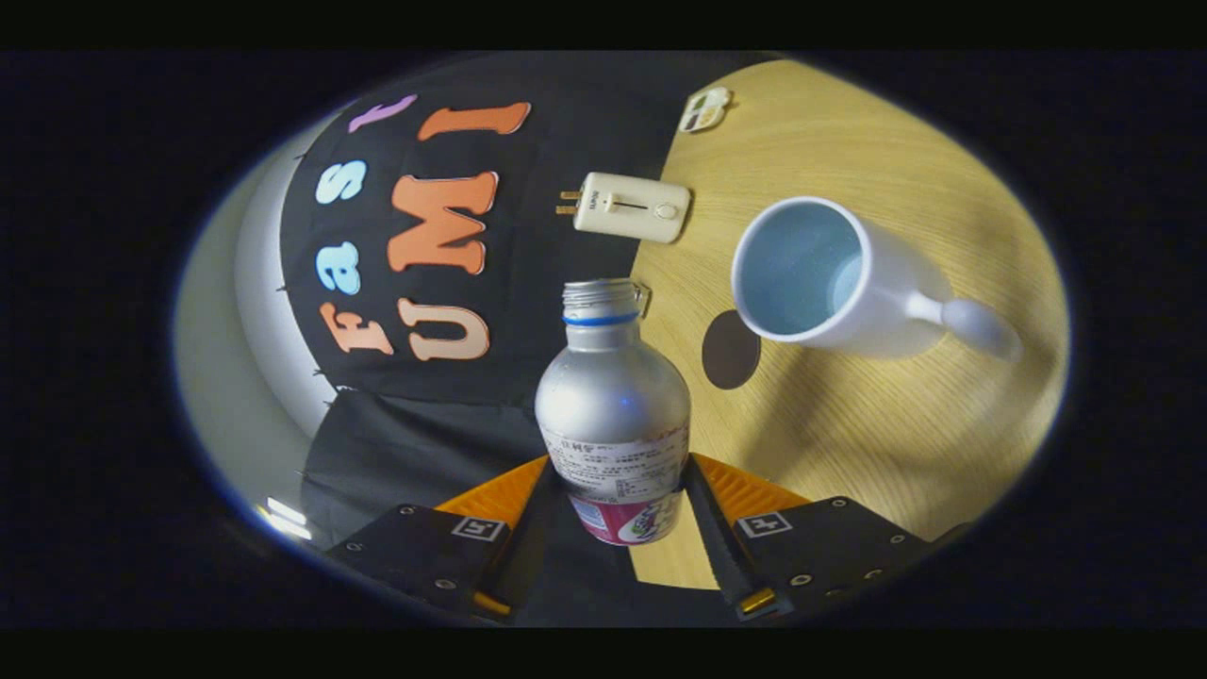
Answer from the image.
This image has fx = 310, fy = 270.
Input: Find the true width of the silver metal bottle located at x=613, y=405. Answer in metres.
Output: 0.057 m
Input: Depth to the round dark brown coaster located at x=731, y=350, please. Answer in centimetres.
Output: 30.7 cm
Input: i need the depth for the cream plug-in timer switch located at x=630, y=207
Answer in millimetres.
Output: 396 mm
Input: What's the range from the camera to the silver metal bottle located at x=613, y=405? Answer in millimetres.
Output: 98 mm
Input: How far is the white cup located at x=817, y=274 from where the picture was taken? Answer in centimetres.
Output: 15.3 cm
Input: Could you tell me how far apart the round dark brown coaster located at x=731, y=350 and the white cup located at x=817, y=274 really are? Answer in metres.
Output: 0.162 m
